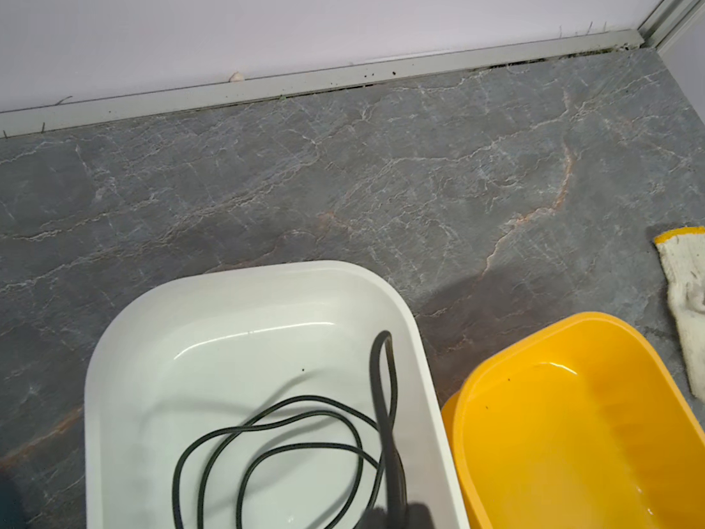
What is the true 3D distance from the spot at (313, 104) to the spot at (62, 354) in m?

0.248 metres.

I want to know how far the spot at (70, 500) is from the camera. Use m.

0.236 metres.

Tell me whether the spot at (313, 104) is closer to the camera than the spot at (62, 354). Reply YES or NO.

NO.

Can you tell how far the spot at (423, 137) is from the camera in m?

0.385 metres.

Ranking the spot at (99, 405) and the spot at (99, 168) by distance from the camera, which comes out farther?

The spot at (99, 168).

